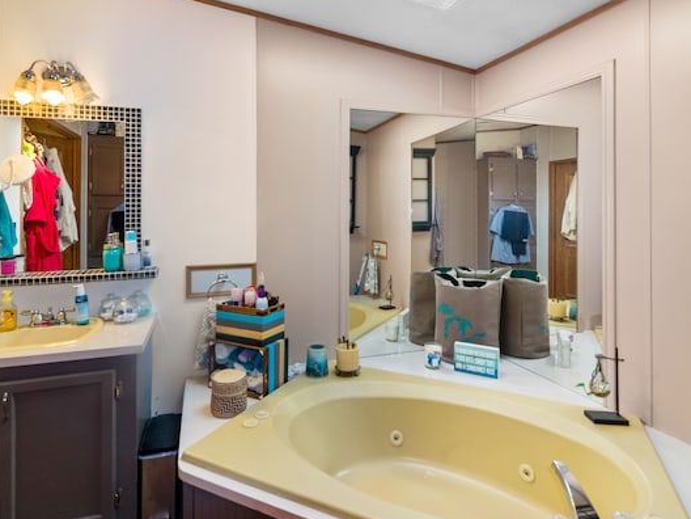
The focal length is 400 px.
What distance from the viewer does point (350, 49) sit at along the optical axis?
2.31 m

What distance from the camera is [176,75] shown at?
1.96 m

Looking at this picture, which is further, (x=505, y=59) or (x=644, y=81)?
(x=505, y=59)

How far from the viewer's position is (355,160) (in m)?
2.34

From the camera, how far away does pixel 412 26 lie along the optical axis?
6.98 feet

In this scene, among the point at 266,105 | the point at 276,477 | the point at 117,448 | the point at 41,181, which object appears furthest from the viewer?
the point at 266,105

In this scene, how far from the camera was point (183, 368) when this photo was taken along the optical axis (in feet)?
6.56

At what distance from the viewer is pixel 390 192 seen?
2420mm

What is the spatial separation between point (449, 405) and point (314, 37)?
205cm

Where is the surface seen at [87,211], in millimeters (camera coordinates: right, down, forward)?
(-1234, -228, 1855)

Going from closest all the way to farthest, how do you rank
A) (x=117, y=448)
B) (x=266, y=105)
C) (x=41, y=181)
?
(x=117, y=448), (x=41, y=181), (x=266, y=105)

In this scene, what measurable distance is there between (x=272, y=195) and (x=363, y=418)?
1239 millimetres

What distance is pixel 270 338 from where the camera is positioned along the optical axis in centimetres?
180

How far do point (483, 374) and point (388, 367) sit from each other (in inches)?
19.3

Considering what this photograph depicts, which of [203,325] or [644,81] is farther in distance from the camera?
[203,325]

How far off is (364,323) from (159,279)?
1.18 meters

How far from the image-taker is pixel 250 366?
182cm

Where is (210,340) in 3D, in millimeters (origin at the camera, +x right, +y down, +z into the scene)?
(-677, 401, 1956)

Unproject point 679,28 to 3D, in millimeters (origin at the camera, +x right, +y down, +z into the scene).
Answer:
(1225, -848, 1529)

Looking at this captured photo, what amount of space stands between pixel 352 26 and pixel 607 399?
2.19m

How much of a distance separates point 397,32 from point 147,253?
1757mm

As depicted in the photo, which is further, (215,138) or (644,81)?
(215,138)

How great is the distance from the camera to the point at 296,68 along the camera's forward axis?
2194mm
